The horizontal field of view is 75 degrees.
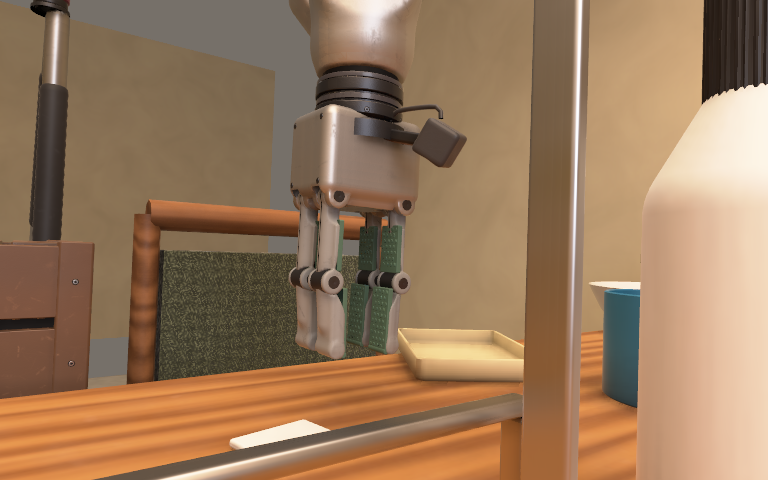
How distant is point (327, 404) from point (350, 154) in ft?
0.633

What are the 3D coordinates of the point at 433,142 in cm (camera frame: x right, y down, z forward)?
(3.1, -6.0, 31.3)

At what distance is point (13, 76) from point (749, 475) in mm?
5209

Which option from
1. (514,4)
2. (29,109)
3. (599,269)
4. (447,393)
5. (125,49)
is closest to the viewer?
(447,393)

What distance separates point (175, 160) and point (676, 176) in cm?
515.5

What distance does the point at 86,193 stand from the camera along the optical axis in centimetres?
439.4

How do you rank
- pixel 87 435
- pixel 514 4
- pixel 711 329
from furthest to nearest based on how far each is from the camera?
1. pixel 514 4
2. pixel 87 435
3. pixel 711 329

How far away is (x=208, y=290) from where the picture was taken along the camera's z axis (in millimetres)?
762

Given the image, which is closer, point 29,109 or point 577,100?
point 577,100

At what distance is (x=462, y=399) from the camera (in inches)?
16.33

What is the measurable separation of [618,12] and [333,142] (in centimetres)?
236.2

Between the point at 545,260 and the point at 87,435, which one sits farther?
the point at 87,435

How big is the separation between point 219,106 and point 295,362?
4.744 m

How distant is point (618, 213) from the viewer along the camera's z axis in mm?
2177

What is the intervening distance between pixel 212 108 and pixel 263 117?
1.756 ft

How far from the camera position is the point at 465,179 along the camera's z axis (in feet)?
9.621

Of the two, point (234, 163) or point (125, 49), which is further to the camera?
point (234, 163)

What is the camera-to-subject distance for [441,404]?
0.399 meters

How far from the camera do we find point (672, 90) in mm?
2017

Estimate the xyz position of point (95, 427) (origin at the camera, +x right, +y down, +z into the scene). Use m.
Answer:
(-0.185, 0.120, 0.324)

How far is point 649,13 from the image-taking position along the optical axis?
2105mm

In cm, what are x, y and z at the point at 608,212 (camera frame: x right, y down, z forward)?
(98.4, -12.0, 221.4)

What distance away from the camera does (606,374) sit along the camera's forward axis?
439mm
